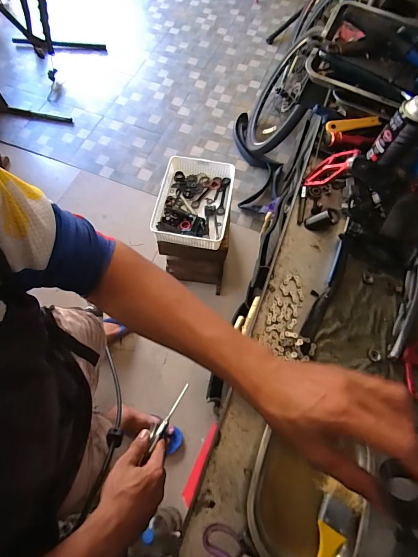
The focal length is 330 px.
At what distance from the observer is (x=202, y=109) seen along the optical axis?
1.884 meters

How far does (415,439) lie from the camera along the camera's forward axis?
273 millimetres

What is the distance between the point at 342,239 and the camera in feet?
2.111

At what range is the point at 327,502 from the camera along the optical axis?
50.7 cm

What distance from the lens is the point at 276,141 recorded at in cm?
148.7

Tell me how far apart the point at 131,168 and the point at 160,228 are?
0.815 meters

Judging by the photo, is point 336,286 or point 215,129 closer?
point 336,286

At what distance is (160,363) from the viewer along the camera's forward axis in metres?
1.393

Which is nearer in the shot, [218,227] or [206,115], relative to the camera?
[218,227]

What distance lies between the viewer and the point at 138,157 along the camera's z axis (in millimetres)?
1743

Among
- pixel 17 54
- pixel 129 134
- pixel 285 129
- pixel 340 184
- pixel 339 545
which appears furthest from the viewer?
pixel 17 54

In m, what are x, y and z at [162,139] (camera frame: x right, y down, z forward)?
(-0.275, -0.846, 1.823)

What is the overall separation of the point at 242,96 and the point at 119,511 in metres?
2.095

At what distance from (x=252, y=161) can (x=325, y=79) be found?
107.0 centimetres

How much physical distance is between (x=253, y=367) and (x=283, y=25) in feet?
8.879

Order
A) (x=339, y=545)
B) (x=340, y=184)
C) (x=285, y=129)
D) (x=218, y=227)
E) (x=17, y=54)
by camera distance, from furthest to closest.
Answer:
(x=17, y=54) → (x=285, y=129) → (x=218, y=227) → (x=340, y=184) → (x=339, y=545)

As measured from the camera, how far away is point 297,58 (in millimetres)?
1681

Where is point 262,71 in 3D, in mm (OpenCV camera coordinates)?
(362, -1425, 2032)

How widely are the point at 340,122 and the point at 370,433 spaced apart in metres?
0.664

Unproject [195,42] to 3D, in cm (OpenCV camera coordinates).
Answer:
(-9.4, -172.2, 210.9)

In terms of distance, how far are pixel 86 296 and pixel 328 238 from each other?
0.476m

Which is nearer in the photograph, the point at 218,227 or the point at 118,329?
the point at 218,227

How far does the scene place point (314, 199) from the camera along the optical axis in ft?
2.293
